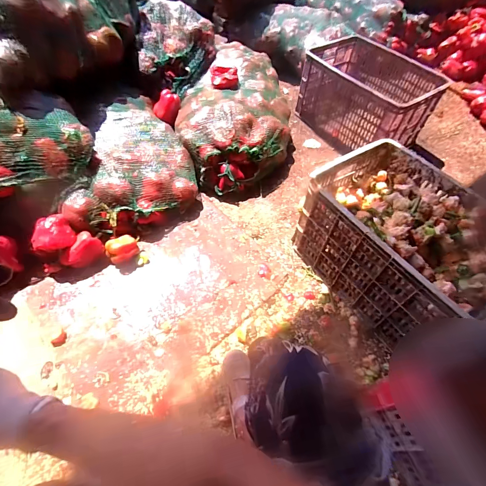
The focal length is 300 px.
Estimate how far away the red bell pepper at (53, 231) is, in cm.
85.5
